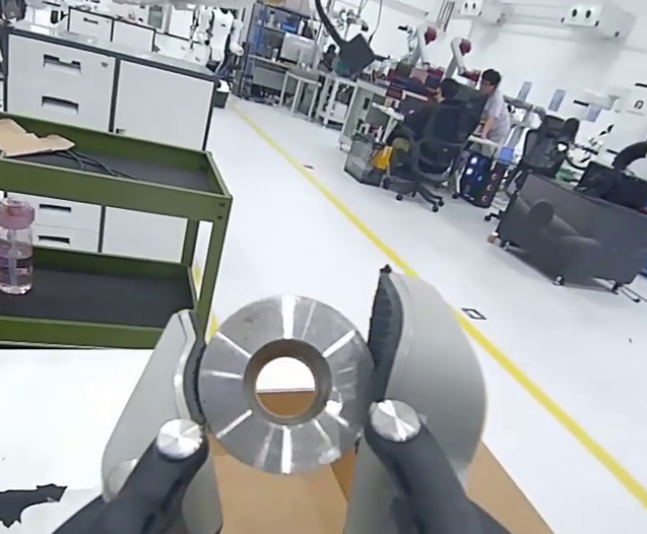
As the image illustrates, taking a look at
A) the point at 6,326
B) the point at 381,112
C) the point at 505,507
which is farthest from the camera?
the point at 381,112

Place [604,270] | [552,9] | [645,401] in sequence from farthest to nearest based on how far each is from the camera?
1. [552,9]
2. [604,270]
3. [645,401]

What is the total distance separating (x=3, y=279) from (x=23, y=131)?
334 millimetres

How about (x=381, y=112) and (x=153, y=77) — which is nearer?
(x=153, y=77)

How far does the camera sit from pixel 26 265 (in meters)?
1.09

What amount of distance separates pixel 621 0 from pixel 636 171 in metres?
3.51

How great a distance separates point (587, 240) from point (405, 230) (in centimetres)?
124.4

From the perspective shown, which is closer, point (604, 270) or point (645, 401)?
point (645, 401)

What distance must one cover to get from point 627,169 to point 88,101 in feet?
10.98

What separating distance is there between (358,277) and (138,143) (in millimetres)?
1669

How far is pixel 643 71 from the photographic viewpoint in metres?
5.42

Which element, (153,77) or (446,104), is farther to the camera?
(446,104)

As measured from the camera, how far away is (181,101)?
1.79 metres

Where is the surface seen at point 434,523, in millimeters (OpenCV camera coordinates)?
(17, 39, 71)

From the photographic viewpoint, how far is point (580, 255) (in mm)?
3409

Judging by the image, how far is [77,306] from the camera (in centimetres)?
109.1

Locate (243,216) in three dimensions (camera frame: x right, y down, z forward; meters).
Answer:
(-0.514, -0.308, 3.015)

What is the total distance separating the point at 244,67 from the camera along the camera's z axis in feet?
20.47

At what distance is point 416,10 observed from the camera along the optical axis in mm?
6324

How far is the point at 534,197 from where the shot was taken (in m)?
3.75

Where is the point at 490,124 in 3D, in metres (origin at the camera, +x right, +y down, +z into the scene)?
(1.583, -1.378, 4.848)

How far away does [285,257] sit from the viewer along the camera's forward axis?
2636 mm

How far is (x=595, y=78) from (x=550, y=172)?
7.815 ft
